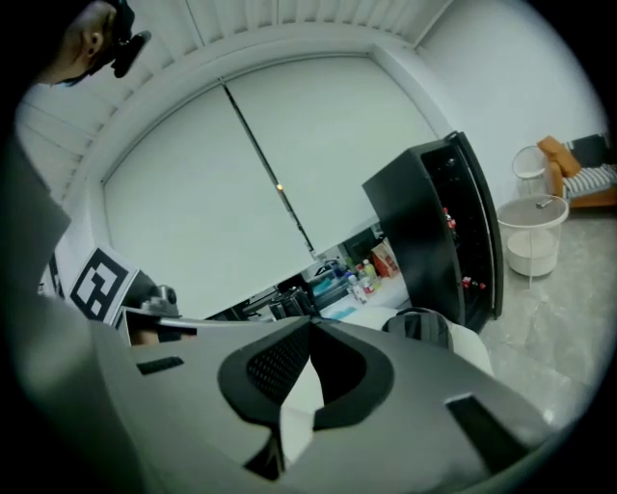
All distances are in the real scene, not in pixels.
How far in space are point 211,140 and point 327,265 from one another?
4.812 ft

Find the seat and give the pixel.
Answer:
[469, 350]

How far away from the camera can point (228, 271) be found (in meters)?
0.88

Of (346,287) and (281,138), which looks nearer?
(281,138)

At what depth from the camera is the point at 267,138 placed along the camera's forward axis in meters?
0.85

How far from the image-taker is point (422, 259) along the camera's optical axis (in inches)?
21.04

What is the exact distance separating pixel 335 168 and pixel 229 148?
75.6 cm

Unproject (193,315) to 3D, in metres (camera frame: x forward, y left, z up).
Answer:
(0.870, 0.880, -0.527)

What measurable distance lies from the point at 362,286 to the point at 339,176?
0.74 metres

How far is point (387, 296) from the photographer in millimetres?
804

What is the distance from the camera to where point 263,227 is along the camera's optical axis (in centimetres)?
89.3

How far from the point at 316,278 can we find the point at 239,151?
133.0 cm

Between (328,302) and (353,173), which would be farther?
(328,302)

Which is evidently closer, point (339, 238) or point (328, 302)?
point (339, 238)

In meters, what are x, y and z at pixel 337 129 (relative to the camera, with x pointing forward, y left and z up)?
(0.901, -0.211, 0.857)

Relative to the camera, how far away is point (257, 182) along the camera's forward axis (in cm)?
87.1

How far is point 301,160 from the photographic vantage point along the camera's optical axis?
0.89m

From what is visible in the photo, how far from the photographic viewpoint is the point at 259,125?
2.754ft
